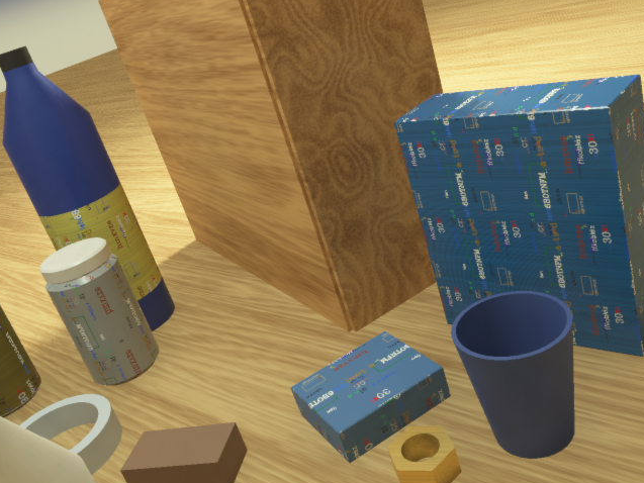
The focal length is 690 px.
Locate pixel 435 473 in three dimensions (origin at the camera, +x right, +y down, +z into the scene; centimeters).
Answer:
(6.8, 14.0, 41.7)

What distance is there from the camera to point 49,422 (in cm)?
60.6

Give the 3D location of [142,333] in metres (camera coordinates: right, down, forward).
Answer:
(-0.172, 0.088, 0.656)

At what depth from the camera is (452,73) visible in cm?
137.6

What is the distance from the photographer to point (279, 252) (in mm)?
681

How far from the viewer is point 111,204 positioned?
69.3 centimetres

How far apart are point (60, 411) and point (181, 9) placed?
372mm

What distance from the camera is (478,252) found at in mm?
523

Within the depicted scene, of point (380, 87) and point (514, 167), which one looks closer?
point (514, 167)

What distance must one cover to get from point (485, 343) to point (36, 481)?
28.0 centimetres

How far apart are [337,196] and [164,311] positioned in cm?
27.8

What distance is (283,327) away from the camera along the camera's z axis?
663mm

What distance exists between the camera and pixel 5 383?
65.9cm

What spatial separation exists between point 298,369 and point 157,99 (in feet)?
1.264

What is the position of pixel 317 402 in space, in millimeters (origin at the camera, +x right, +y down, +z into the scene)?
(-3, 116, 496)

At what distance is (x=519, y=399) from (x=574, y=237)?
127 mm

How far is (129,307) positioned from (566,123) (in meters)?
0.421

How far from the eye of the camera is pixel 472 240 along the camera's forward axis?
52.1cm

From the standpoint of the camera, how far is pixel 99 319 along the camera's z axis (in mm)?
625
